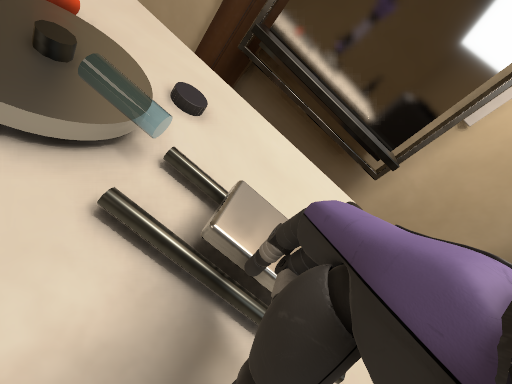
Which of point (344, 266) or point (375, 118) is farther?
point (375, 118)

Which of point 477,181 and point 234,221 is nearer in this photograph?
point 234,221

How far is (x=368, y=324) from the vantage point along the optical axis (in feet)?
0.20

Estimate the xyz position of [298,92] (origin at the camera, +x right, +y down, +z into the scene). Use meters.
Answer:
(0.253, -0.591, 1.508)

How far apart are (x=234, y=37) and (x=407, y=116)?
3.208ft

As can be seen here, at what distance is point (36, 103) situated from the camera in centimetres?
18.8

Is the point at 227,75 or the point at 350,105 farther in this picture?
the point at 227,75

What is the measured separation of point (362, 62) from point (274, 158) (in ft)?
3.30

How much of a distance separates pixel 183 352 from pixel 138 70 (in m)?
0.29

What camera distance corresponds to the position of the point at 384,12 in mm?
1068

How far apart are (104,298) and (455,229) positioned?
2081 mm

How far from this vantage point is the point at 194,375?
0.18m

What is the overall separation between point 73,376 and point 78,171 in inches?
5.79

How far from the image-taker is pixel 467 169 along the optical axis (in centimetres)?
147.7

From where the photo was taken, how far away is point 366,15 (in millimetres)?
1089

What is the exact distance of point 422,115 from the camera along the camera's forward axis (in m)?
1.22

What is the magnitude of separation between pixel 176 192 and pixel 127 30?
31.5cm

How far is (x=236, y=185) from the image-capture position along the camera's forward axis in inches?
9.71

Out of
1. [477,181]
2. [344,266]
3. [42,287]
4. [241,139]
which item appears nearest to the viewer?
[344,266]

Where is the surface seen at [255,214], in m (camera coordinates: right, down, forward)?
(0.000, 0.021, 0.235)

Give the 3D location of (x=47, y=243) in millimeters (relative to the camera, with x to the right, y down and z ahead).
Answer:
(-139, 34, 169)

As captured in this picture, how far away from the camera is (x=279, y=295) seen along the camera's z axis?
0.286 ft

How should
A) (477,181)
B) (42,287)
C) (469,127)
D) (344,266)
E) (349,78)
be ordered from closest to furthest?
(344,266) → (42,287) → (349,78) → (469,127) → (477,181)
